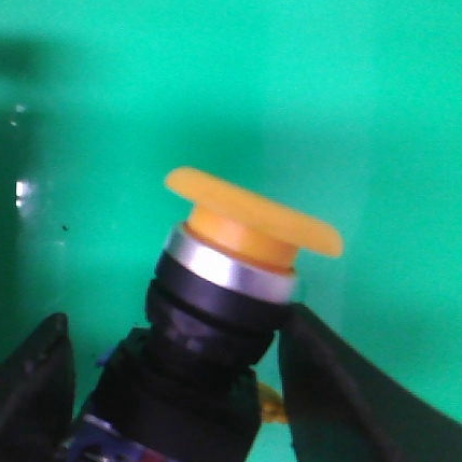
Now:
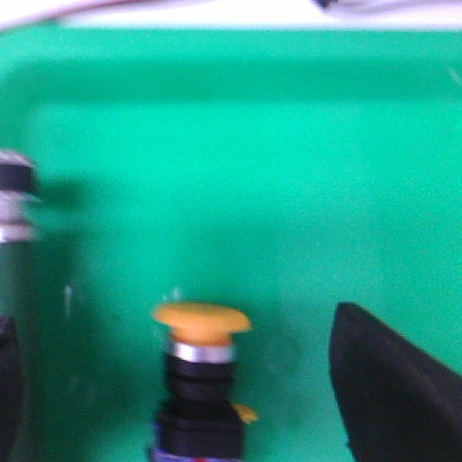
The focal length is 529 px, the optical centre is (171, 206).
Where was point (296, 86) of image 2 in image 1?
out of view
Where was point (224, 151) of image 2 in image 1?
[246, 25]
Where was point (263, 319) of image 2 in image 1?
hidden
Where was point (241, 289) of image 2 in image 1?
hidden
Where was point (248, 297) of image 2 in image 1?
hidden
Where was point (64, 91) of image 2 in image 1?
out of view
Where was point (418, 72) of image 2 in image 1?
out of view
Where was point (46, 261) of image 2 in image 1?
out of view
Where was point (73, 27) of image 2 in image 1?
out of view
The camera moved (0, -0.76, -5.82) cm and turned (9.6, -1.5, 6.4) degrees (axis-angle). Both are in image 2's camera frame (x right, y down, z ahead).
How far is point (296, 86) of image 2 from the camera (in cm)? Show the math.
Same point in image 1: out of view, so can't triangulate
Depth ~ 24.0 cm
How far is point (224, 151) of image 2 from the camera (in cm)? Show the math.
Same point in image 1: (246, 25)
Lens distortion: small
Corrected for the turn = (246, 25) rotated by (-9.6, 1.5, -6.4) degrees = (242, 111)
Shift in y = 111 - 151 = -40 px
Pixels from centre = 111 - 206 = -95 px
Depth = (focal length * move down - pixels from centre * move ahead) / shift = (529 * (-0.76) - (-95) * (-5.82)) / (-40) = (-402.04 - 552.9) / (-40) = -954.94 / (-40) = 23.9 cm
